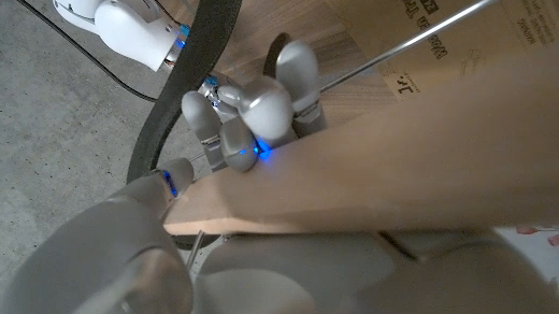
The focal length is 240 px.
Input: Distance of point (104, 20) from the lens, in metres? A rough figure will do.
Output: About 0.31 metres.
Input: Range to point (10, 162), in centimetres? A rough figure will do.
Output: About 51 centimetres.
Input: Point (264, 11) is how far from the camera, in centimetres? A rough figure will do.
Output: About 44 centimetres.
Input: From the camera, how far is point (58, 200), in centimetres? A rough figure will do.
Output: About 58 centimetres.
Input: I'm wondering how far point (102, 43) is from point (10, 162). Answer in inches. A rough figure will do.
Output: About 14 inches.
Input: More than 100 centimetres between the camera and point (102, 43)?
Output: Nope.
